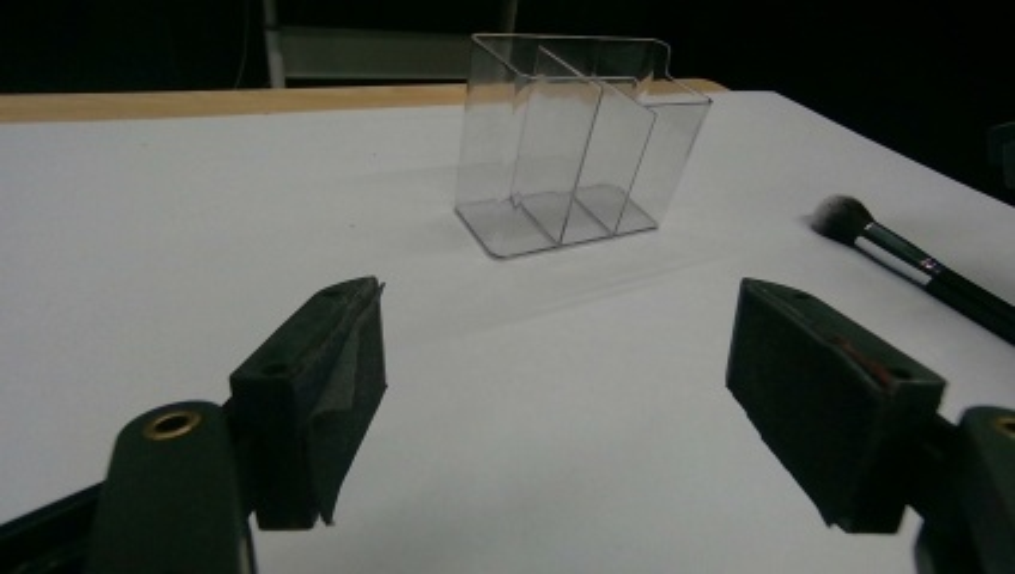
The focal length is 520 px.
Query: Determine the physical width of the organizer at (582, 118).
Result: About 13.3 cm.
